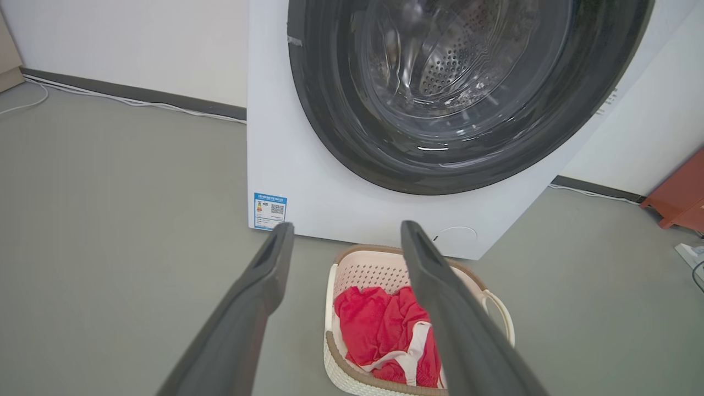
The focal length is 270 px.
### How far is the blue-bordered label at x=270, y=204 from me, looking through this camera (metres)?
0.670 m.

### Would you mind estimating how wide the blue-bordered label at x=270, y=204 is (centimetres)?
7.4 cm.

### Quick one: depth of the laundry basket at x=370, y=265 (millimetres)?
577 mm.

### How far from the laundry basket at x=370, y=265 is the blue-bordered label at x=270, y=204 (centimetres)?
28.9 cm.

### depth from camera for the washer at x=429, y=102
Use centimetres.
52.1 cm.

